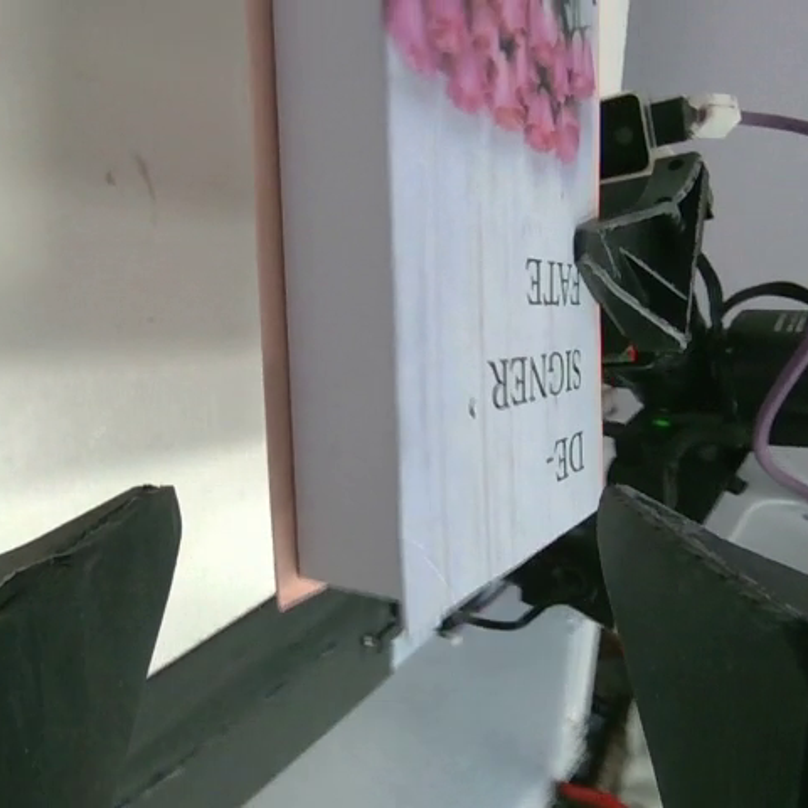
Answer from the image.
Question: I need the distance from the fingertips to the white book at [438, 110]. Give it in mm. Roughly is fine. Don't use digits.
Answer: one hundred eight millimetres

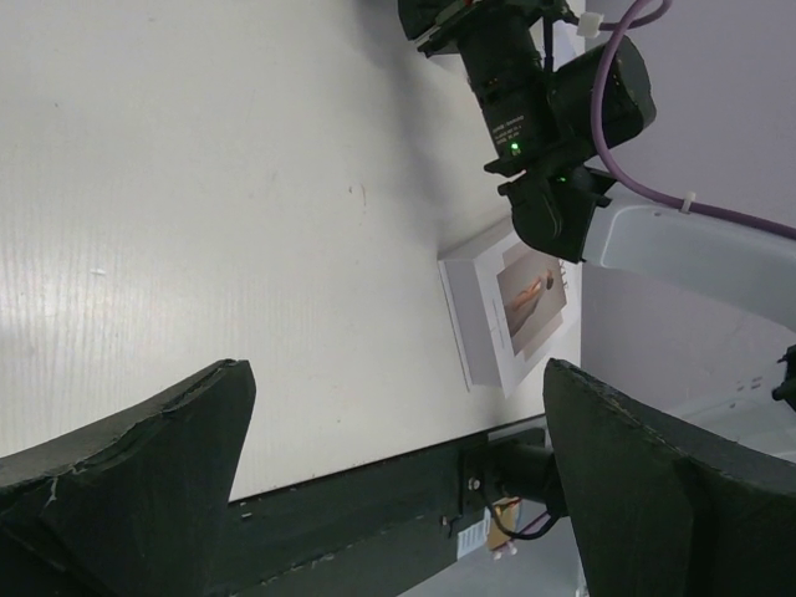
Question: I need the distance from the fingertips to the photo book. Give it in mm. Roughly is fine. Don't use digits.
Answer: four hundred forty-six millimetres

